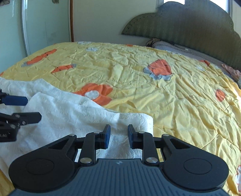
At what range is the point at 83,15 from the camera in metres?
1.151

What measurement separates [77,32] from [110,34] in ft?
1.648

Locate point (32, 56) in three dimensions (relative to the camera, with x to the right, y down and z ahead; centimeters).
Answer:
(-50.5, -25.9, 47.8)

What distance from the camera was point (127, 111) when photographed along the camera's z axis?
0.219 metres

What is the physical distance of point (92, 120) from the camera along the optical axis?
173 millimetres

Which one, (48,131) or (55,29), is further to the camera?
(55,29)

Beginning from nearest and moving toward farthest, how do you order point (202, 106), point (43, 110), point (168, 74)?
point (43, 110), point (202, 106), point (168, 74)

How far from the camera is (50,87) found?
232mm

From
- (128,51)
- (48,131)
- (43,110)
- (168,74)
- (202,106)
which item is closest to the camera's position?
(48,131)

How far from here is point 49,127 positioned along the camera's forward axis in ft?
0.512

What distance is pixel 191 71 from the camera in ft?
1.302

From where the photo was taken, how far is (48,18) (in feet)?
2.651

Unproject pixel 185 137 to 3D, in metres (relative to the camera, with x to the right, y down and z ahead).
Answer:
(0.122, 0.067, 0.172)

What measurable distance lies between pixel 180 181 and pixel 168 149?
0.103 ft

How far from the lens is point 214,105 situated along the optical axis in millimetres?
241

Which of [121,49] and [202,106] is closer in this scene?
[202,106]

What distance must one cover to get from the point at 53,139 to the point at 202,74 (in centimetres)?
56.5

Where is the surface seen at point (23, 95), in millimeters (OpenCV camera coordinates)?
(-244, -14, 211)

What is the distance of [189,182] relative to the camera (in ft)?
0.112

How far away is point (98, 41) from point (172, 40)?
3.141 feet

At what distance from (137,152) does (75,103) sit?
0.135 metres

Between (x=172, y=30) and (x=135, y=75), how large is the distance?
1173 mm

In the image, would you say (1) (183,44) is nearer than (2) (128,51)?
No
